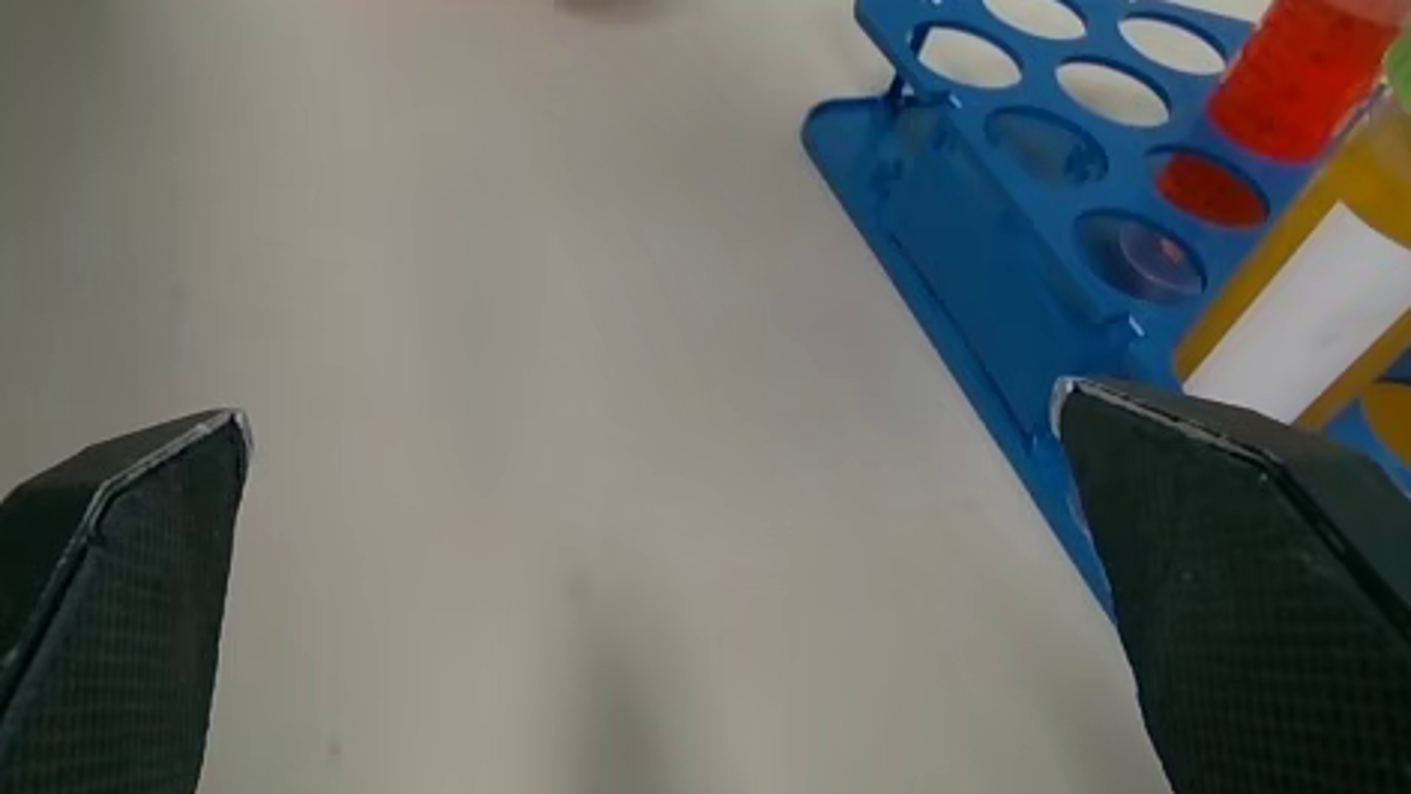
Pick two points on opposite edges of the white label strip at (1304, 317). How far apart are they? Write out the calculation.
Actual size ≈ 1.7 cm
Edge pixels: (1266, 284), (1352, 359)
Size in the image = sqrt((1352 - 1266)^2 + (359 - 284)^2) = 114 px
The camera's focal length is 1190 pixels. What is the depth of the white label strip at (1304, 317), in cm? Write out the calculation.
Distance = focal length * actual size / size in the image = 1190 * 1.7 / 114 = 17.7 cm
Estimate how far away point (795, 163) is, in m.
0.310
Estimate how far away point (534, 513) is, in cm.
22.2
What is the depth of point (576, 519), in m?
0.223
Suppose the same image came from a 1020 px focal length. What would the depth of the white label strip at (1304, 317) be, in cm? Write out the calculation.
Distance = focal length * actual size / size in the image = 1020 * 1.7 / 114 = 15.2 cm
